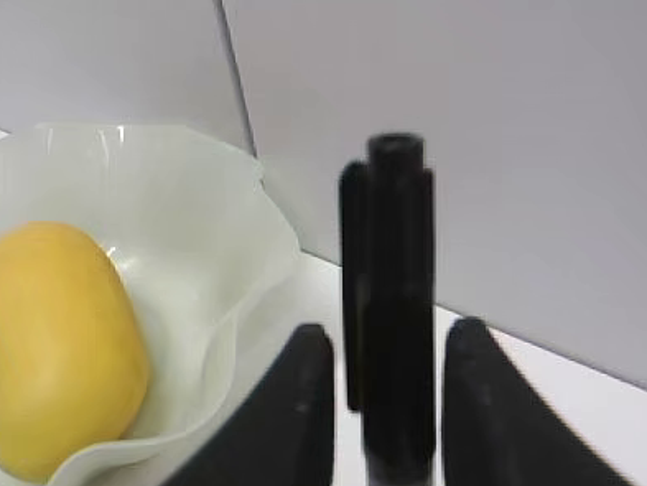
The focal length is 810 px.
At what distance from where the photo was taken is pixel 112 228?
0.41 meters

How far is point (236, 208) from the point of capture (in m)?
0.36

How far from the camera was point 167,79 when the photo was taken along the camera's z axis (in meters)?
0.38

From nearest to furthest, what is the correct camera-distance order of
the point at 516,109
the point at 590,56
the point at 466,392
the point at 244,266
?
the point at 466,392 < the point at 590,56 < the point at 516,109 < the point at 244,266

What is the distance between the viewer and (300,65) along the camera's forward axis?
31.9 cm

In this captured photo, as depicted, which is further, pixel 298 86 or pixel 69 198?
pixel 69 198

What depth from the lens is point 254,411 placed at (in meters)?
0.09

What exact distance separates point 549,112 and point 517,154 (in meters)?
0.02

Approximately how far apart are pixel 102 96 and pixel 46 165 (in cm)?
4.6

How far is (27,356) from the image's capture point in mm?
298

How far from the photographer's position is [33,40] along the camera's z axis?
425 mm

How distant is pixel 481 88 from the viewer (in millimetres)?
271

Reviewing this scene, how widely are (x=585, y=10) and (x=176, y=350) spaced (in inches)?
8.62

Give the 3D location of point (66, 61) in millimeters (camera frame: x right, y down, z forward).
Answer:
(-128, -91, 420)

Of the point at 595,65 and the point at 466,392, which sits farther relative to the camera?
the point at 595,65

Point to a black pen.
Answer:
(394,279)

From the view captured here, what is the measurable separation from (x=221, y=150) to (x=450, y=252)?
0.12 m

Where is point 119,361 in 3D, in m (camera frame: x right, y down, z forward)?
(-0.074, 0.043, 0.306)
